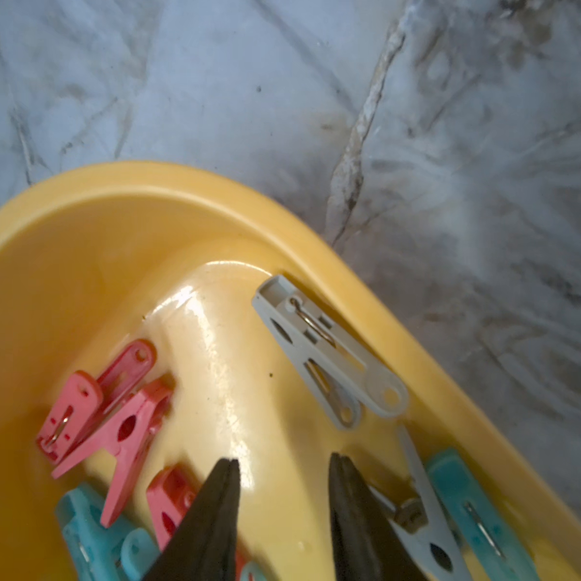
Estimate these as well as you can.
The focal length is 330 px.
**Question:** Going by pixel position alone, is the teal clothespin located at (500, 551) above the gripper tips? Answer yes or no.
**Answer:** No

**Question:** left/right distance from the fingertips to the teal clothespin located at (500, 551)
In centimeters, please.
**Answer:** Right 6.7 centimeters

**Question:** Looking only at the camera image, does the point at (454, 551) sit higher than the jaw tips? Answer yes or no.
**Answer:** No

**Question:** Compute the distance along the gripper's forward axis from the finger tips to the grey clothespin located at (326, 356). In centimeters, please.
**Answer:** Around 2.1 centimeters

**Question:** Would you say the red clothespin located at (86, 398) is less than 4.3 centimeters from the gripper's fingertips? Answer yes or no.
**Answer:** No

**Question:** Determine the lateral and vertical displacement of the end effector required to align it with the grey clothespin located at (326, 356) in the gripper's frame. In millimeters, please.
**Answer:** Right 12 millimeters, up 24 millimeters

